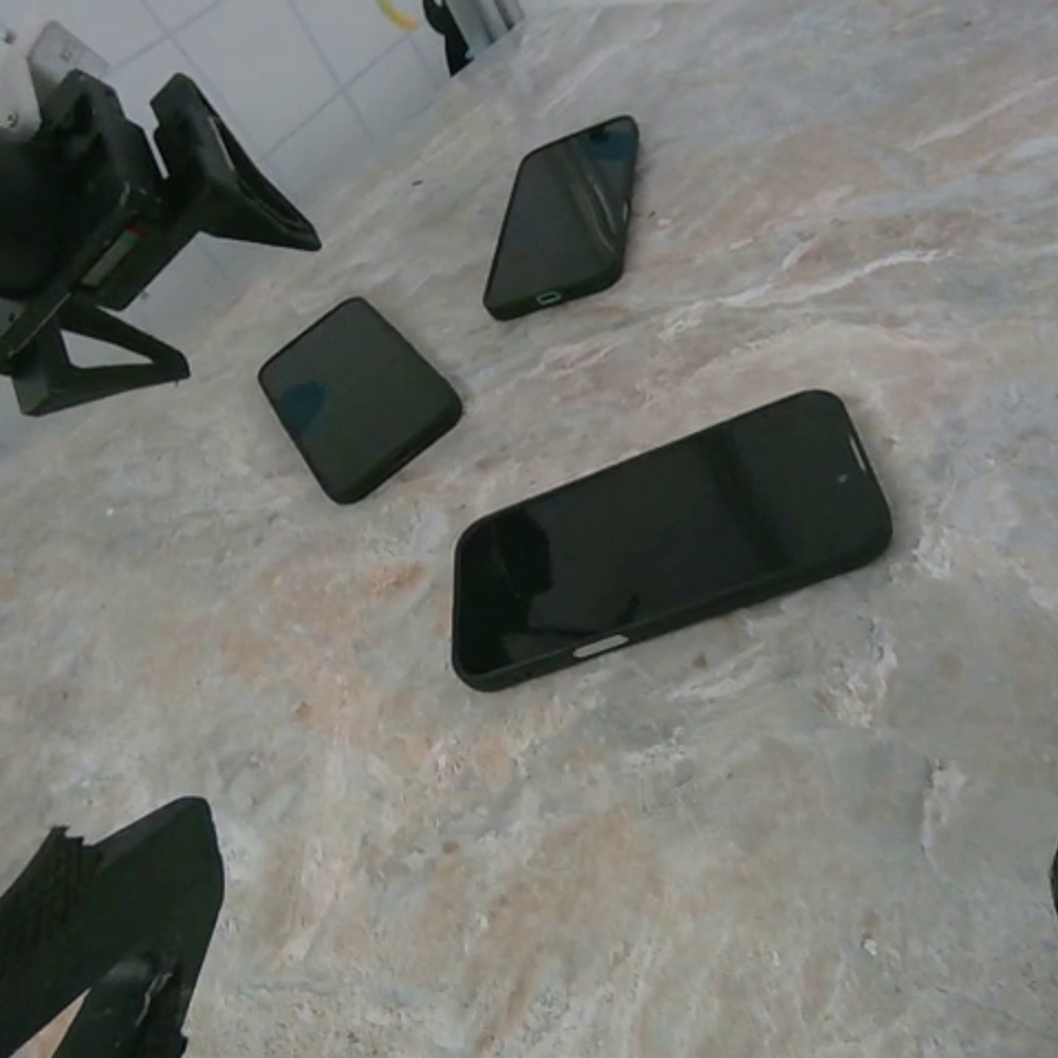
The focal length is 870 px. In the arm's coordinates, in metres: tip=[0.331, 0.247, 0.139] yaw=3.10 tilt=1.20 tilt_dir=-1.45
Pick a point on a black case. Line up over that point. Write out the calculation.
Black case: pixel (668, 536)
Going straight down, the gripper lands at: (866, 1052)
Offset right in the image ≈ -0.037 m
Offset up in the image ≈ 0.150 m
Image right, in the arm's axes = (cos(yaw), sin(yaw)) = (cos(3.10), sin(3.10)) = (-0.999, 0.042)
Image up, in the arm's axes = (-sin(yaw), cos(yaw)) = (-0.042, -0.999)
Move = offset right × image right + offset up × image up = -0.037 × (-0.999, 0.042) + 0.150 × (-0.042, -0.999) = (0.031, -0.151) m
New position = tip + move = (0.331, 0.247) + (0.031, -0.151) = (0.362, 0.096) m
Distance to move = √(0.031² + (-0.151)²) = 0.154 m
Lined up before the move (within 0.02 m)? 0.154 ≥ 0.02, so no
